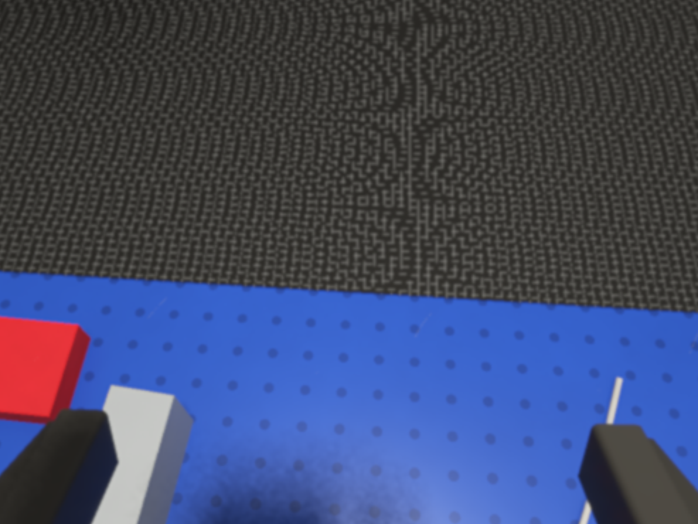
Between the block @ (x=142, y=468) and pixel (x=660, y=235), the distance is 1.30 m.
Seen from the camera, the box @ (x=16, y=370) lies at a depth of 0.36 m.
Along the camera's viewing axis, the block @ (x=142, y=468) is 0.31 m out.
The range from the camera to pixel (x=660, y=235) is 1.34 m.
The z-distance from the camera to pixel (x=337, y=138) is 1.44 m.
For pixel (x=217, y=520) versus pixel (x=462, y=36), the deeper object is pixel (x=462, y=36).
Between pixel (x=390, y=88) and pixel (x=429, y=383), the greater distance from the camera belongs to pixel (x=390, y=88).
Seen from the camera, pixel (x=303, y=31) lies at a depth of 1.61 m.
